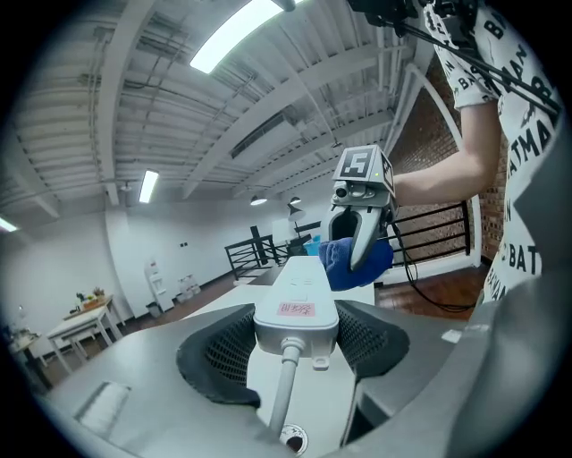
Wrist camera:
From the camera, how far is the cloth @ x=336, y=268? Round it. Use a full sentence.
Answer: Seen from the camera, the cloth @ x=336, y=268 lies at a depth of 17 cm.
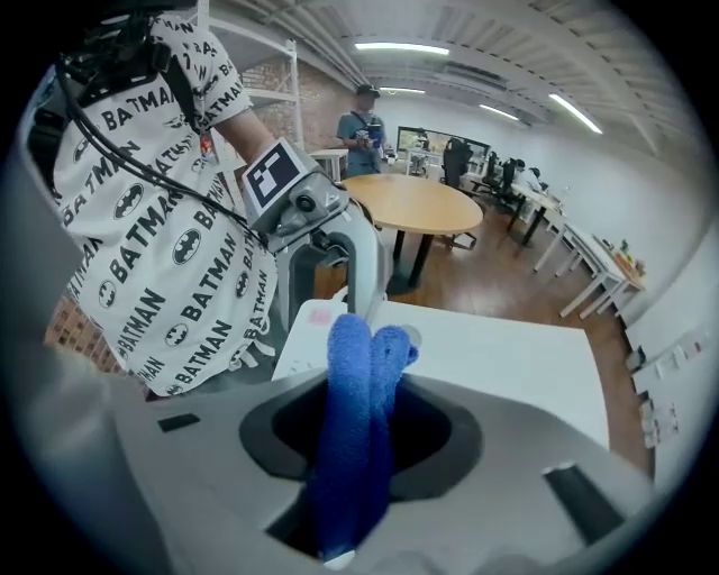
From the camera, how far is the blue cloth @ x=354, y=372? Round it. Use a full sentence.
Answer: Seen from the camera, the blue cloth @ x=354, y=372 lies at a depth of 8 cm.
